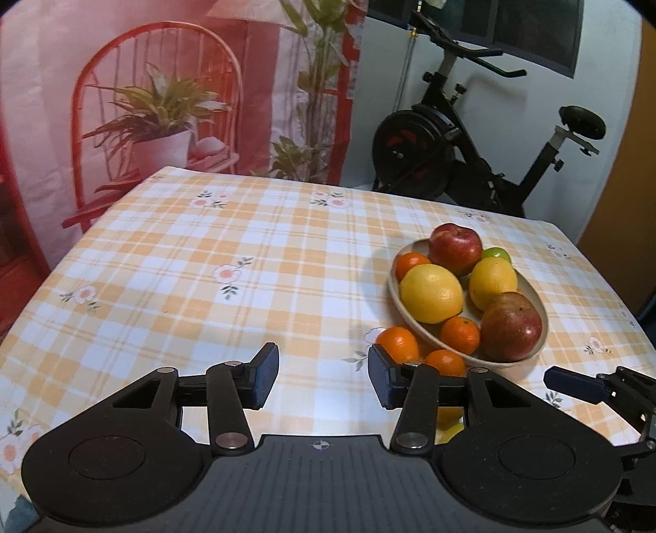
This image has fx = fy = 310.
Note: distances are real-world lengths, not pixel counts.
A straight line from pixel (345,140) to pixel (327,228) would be 30.4 inches long.
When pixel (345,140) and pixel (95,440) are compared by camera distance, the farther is pixel (345,140).
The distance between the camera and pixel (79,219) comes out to 17.9 inches.
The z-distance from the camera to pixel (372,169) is 67.3 inches.
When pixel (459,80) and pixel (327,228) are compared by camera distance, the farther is pixel (459,80).
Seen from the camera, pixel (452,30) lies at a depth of 46.3 inches.
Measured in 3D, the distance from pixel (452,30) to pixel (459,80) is 14.9 inches.
